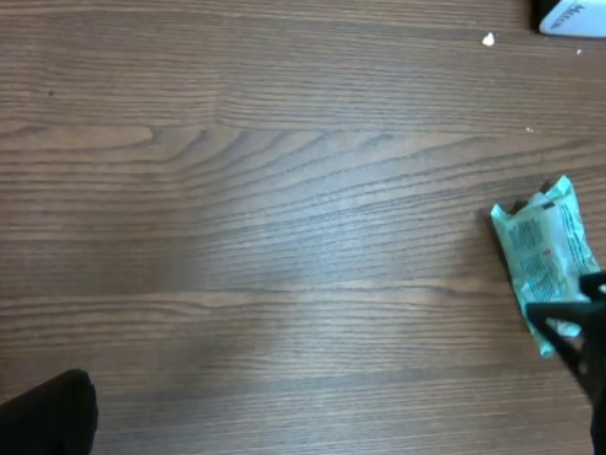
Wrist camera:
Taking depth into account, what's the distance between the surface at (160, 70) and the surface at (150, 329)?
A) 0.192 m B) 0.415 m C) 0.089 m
A
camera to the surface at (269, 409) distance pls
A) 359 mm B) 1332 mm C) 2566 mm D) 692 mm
A
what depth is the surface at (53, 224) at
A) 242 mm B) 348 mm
B
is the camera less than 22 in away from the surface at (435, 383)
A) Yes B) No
A
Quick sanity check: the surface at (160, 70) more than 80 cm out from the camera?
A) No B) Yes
A
